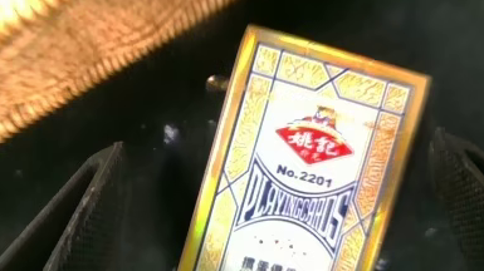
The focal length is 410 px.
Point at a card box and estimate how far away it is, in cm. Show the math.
Position in the image: (301, 185)
Opposite edges: (206, 167), (389, 220)
Span in pixels = sqrt((389 - 206)**2 + (220 - 167)**2) = 191 px
Physical span ~ 5.9 cm
Depth = focal length * physical span / span in pixels = 410 * 5.9 / 191 = 12.7 cm
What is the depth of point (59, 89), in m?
0.130
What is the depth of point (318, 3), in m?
0.141
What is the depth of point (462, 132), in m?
0.144
